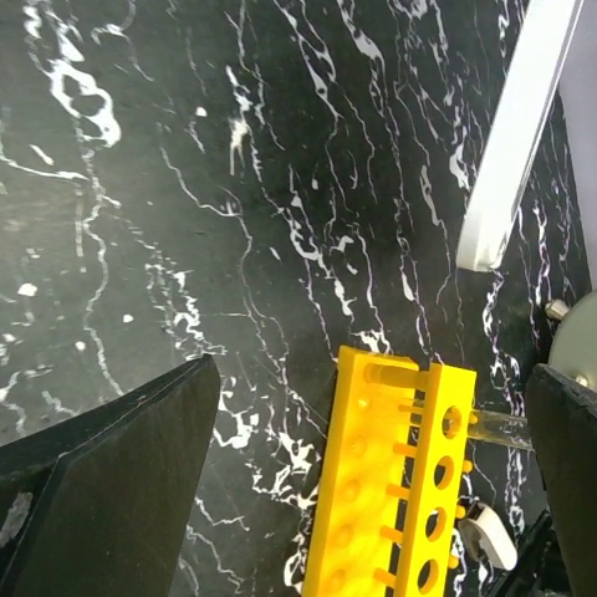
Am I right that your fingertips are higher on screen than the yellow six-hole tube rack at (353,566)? yes
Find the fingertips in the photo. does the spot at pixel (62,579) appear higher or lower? lower
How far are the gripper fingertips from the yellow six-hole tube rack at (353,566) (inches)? ~11.6 in
